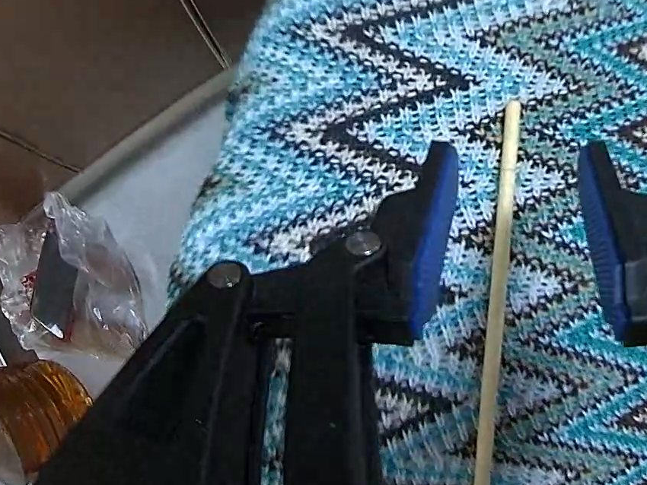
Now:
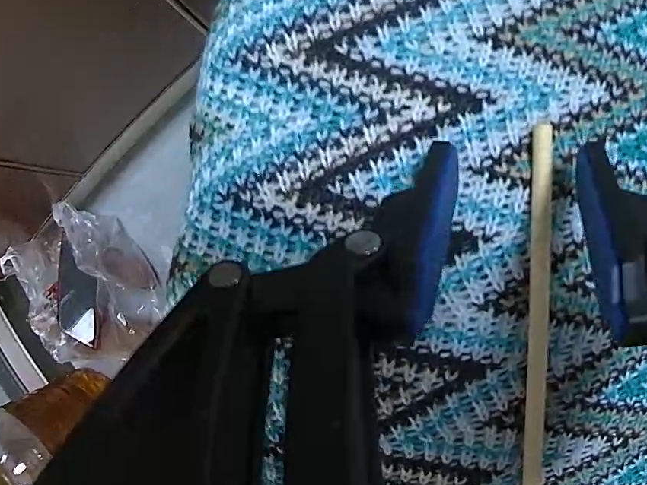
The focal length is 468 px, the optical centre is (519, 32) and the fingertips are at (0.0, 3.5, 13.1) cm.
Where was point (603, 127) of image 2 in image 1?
[560, 112]
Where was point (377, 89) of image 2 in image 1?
[391, 64]
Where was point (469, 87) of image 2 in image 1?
[460, 70]
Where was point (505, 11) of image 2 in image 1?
[491, 21]
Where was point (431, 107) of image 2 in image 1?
[431, 81]
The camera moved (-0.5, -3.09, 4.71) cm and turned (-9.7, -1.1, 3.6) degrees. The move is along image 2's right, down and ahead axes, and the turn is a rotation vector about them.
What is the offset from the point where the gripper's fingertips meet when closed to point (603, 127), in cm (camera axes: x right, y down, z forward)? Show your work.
Match in image 1: (560, 112)
Lens distortion: small
Corrected for the turn = (560, 112) rotated by (9.7, 1.1, -3.6) degrees = (571, 29)
Parallax in y = 29 - 127 = -98 px
Pixels from centre = 29 - 32 = -3 px
Depth = (focal length * move down - pixels from centre * move ahead) / parallax = (468 * (-3.09) - (-3) * 4.71) / (-98) = (-1446.12 - (-14.13)) / (-98) = -1431.99 / (-98) = 14.6 cm
Right of the camera = (x - centre x) * depth / focal length = (603 - 519) * 14.6 / 468 = 2.6 cm
Down from the camera = (y - centre y) * depth / focal length = (127 - 32) * 14.6 / 468 = 3.0 cm
Offset = (right, down, depth) - fingertips = (2.6, 3.0, 14.6) - (0.0, 3.5, 13.1) = (2.6, -0.5, 1.5) cm
Between the fingers? no
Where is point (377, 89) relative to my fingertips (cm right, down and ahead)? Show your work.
Match in image 1: (391, 64)
Lens distortion: small
Corrected for the turn = (391, 64) rotated by (9.7, 1.1, -3.6) degrees = (400, -8)
Parallax in y = -8 - 89 = -97 px
Pixels from centre = -8 - 32 = -40 px
Depth = (focal length * move down - pixels from centre * move ahead) / parallax = (468 * (-3.09) - (-40) * 4.71) / (-97) = (-1446.12 - (-188.4)) / (-97) = -1257.72 / (-97) = 13.0 cm
Right of the camera ~ -4.1 cm
Down from the camera ~ 1.6 cm
Offset = (right, down, depth) - fingertips = (-4.1, 1.6, 13.0) - (0.0, 3.5, 13.1) = (-4.1, -1.9, -0.1) cm
Between the fingers? maybe
